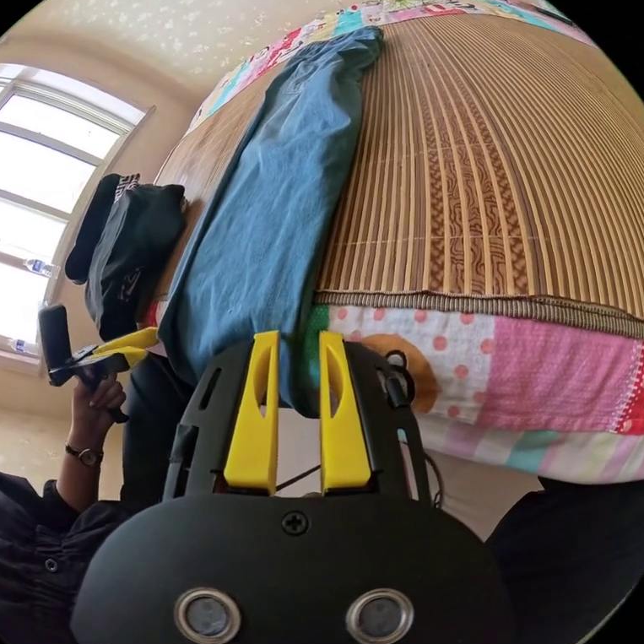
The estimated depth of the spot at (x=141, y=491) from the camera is 26.9 centimetres.
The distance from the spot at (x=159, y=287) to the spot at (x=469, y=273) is 54.8 centimetres.
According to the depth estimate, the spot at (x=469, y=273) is 15.4 centimetres from the camera.
